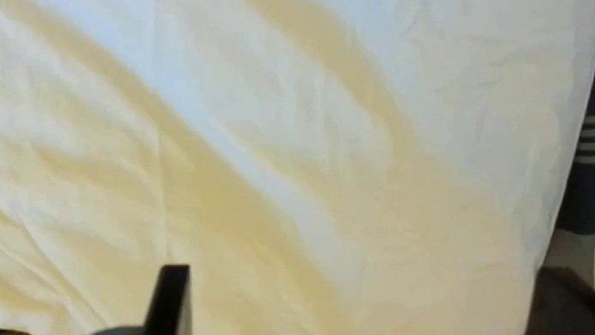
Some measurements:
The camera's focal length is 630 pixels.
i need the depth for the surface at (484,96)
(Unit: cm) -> Around 49.2 centimeters.
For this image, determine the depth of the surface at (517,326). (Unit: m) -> Estimated at 0.567 meters.
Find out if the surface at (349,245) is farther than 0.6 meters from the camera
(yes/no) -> No
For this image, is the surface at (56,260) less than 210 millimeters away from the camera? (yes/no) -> No
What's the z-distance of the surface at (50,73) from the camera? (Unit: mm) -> 466 millimeters from the camera.
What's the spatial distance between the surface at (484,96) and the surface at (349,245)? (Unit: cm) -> Best guess: 15.1 centimeters.
